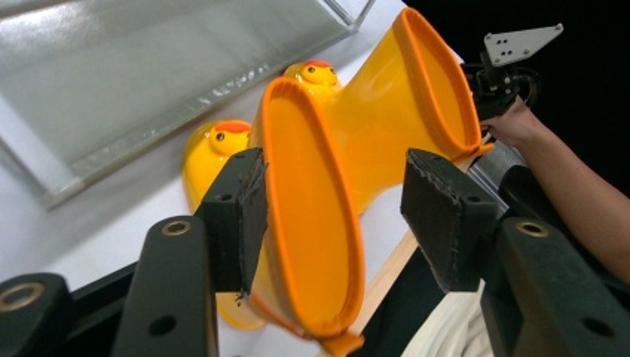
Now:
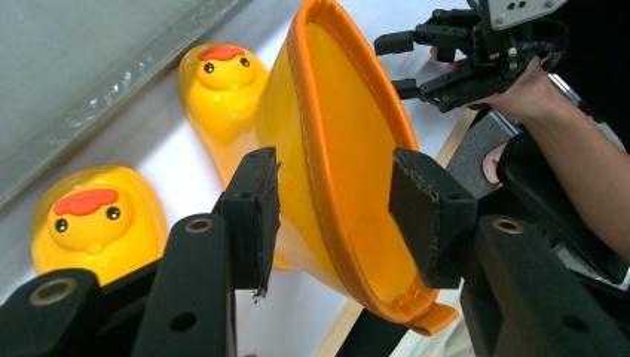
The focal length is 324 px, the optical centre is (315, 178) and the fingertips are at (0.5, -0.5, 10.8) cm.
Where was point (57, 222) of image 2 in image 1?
[218, 134]
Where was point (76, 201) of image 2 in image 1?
[231, 125]
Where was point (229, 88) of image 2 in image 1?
[321, 83]
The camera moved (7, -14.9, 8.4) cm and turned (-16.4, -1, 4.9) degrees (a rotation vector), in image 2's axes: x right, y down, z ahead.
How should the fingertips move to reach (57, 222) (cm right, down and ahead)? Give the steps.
Match in image 1: (218, 134)
Lens distortion: small
With the camera's turn undone = (218, 134) rotated by (16.4, 1, -4.9) degrees = (209, 43)
Disparity in y = 43 - 222 = -179 px
Pixels from centre = 43 - 178 = -135 px
Depth = (focal length * move down - pixels from centre * move ahead) / disparity = (324 * (-14.9) - (-135) * 8.4) / (-179) = (-4827.6 - (-1134)) / (-179) = -3693.6 / (-179) = 20.6 cm
Right of the camera ≈ -16.6 cm
Down from the camera ≈ 2.8 cm
From the fingertips = (right, down, depth) - fingertips = (-16.6, 2.8, 20.6) - (0.5, -0.5, 10.8) = (-17.1, 3.3, 9.8) cm
Between the fingers? no
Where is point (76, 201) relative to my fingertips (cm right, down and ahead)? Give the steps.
Match in image 1: (231, 125)
Lens distortion: small
With the camera's turn undone = (231, 125) rotated by (16.4, 1, -4.9) degrees = (221, 31)
Disparity in y = 31 - 201 = -170 px
Pixels from centre = 31 - 178 = -147 px
Depth = (focal length * move down - pixels from centre * move ahead) / disparity = (324 * (-14.9) - (-147) * 8.4) / (-170) = (-4827.6 - (-1234.8)) / (-170) = -3592.8 / (-170) = 21.1 cm
Right of the camera ≈ -15.7 cm
Down from the camera ≈ 1.5 cm
From the fingertips = (right, down, depth) - fingertips = (-15.7, 1.5, 21.1) - (0.5, -0.5, 10.8) = (-16.2, 2.0, 10.3) cm
Between the fingers? no
